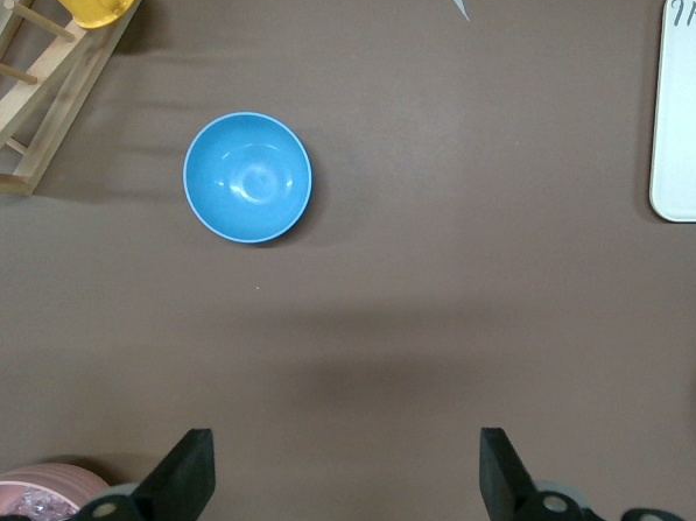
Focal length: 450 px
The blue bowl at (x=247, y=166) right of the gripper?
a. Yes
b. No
b

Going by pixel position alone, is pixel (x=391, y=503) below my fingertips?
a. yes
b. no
a

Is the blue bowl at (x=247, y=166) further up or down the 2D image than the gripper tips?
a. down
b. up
b

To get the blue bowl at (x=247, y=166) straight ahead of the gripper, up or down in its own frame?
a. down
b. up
b

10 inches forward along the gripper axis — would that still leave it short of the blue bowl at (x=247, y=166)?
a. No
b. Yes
b

